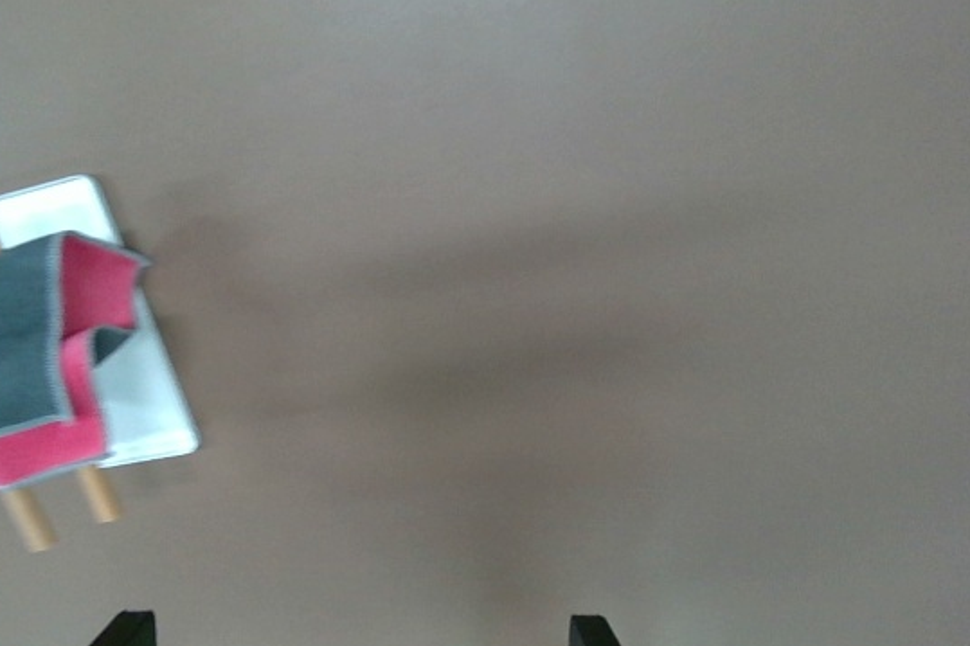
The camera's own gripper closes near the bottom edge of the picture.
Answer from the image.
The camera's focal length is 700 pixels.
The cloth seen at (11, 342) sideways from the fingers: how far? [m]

0.252 m to the left

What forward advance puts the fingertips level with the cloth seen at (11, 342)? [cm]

~29.6 cm

